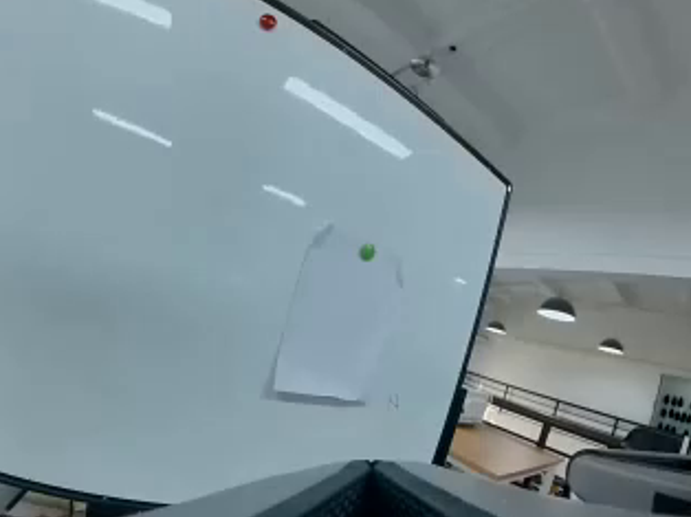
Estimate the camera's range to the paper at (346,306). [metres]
Approximately 0.591 m
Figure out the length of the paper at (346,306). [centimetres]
Approximately 29.9 cm
